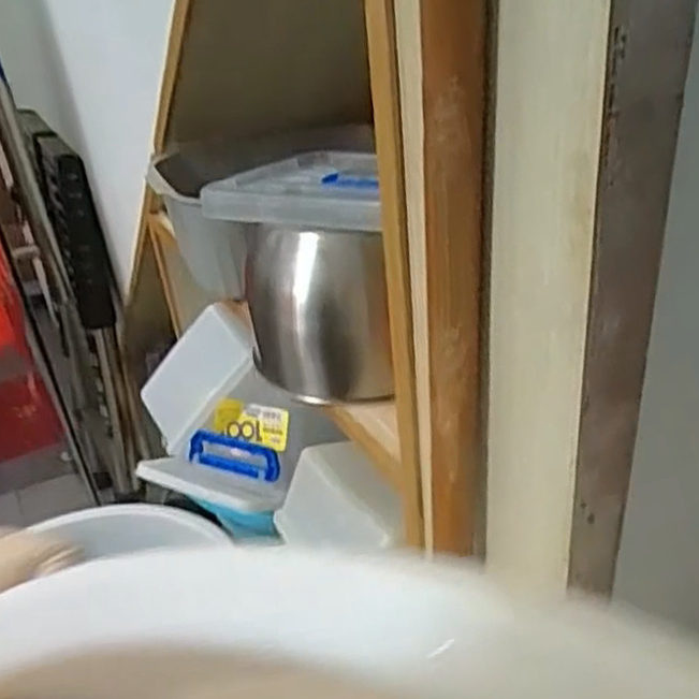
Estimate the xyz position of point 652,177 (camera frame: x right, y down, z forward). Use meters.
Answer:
(0.118, -0.067, 0.310)

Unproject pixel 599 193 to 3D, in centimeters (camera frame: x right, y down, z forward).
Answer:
(9.5, -5.9, 30.6)

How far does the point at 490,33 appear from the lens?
0.344m

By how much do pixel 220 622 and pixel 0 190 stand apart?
1.525m

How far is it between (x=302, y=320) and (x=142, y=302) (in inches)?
36.04

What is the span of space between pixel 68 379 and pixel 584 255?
1.625m

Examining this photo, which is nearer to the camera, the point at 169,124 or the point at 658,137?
the point at 658,137

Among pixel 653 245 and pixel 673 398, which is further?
pixel 673 398

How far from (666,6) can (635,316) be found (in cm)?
12.2

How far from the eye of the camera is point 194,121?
3.594 feet

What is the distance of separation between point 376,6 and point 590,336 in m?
0.234

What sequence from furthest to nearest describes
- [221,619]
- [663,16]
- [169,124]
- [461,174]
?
[169,124] → [461,174] → [663,16] → [221,619]

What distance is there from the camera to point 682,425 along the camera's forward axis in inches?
18.17

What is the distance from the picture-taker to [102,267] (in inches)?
62.75

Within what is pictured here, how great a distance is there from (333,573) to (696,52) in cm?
25.2

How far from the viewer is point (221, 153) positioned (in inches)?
39.16

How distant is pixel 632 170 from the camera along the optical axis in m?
0.304

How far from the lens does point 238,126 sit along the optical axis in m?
1.100

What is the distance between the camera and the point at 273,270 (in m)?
0.715

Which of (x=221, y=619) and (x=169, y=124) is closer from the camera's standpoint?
(x=221, y=619)

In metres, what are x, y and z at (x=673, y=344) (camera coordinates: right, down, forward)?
(0.175, -0.003, 0.424)

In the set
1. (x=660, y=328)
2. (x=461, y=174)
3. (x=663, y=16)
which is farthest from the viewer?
(x=660, y=328)

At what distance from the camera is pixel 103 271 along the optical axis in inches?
62.72
